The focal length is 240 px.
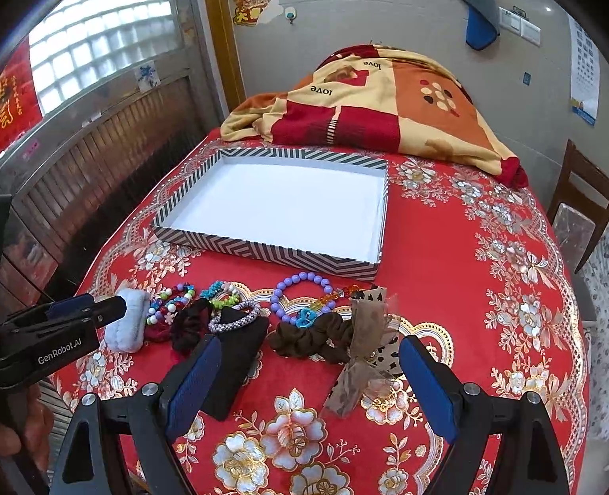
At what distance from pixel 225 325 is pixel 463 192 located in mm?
441

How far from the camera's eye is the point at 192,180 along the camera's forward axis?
40.2 cm

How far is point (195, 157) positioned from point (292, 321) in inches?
19.65

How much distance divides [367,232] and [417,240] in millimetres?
71

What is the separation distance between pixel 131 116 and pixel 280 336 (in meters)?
0.644

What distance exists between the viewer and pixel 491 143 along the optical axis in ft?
1.419

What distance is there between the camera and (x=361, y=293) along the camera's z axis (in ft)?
0.607

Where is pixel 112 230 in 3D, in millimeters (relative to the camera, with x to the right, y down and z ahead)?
(-481, -56, 475)

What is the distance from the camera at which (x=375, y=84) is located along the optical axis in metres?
0.502

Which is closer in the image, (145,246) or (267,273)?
(267,273)

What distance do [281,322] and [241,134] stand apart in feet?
1.696

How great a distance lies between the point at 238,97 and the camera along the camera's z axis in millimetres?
789

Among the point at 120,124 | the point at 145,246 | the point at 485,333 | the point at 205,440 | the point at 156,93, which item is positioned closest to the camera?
the point at 205,440

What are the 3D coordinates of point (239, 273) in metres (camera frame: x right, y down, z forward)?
(-0.081, 0.032, 0.293)

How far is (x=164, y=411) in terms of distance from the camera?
5.7 cm

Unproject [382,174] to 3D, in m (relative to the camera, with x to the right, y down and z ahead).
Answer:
(0.135, -0.130, 0.397)

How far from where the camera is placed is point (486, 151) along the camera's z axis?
16.00 inches

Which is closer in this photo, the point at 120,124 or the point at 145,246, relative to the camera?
the point at 145,246

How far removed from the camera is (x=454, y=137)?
1.394 feet

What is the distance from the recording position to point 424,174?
415 mm

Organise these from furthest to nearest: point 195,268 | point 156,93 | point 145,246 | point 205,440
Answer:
point 156,93, point 145,246, point 195,268, point 205,440

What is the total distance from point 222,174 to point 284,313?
0.327 metres

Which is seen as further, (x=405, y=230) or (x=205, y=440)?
(x=405, y=230)
